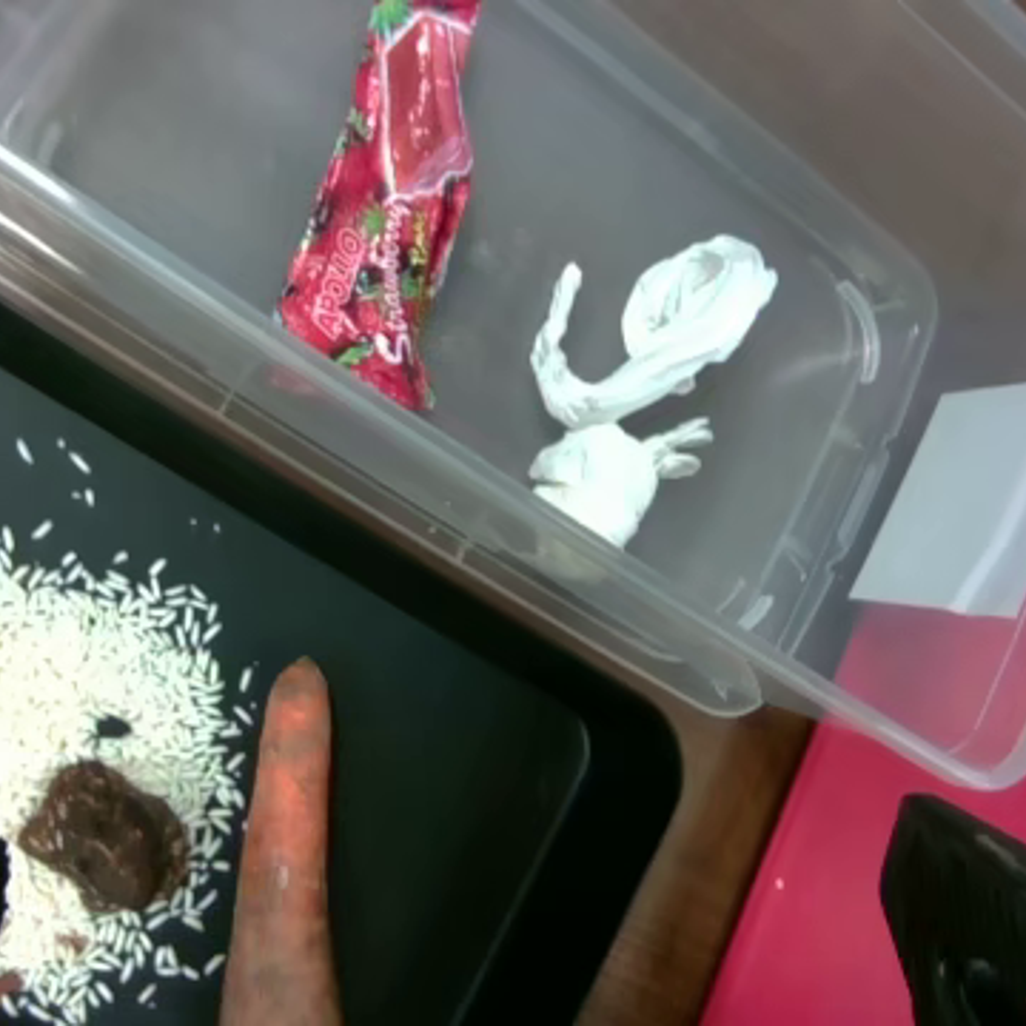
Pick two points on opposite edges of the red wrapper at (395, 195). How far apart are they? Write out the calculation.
True size ~ 4.2 cm
Edges: (323, 182), (463, 208)
Size in the image = sqrt((463 - 323)**2 + (208 - 182)**2) = 142 px
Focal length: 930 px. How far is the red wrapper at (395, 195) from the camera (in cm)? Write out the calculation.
Distance = focal length * true size / size in the image = 930 * 4.2 / 142 = 27.5 cm
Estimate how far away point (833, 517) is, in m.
0.327
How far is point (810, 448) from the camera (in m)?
0.332
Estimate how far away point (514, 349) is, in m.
0.298
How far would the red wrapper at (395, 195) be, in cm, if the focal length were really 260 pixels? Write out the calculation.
Distance = focal length * true size / size in the image = 260 * 4.2 / 142 = 7.7 cm
